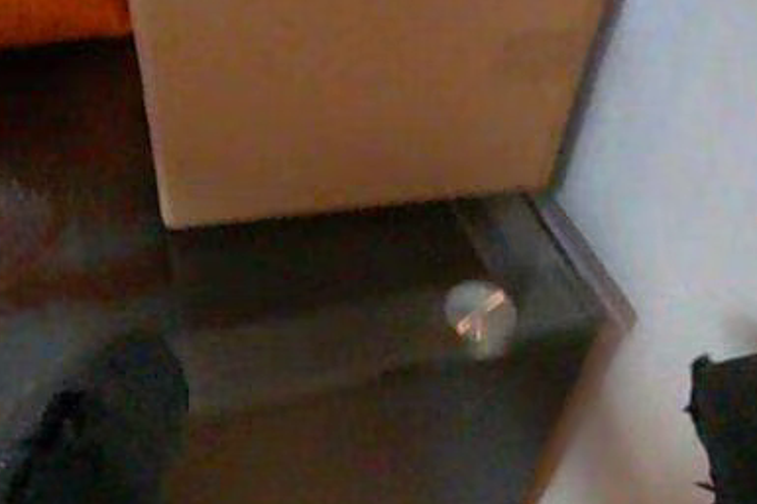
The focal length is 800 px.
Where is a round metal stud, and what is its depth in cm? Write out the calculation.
Location: (478, 314)
Edge pixels: (447, 318), (516, 318)
Apparent span = 516 - 447 = 69 px
Real span: about 2.7 cm
Distance from the camera = focal length * real span / apparent span = 800 * 2.7 / 69 = 31.3 cm
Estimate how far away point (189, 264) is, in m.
0.318
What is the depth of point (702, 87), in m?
0.265
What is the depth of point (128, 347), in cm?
9.3
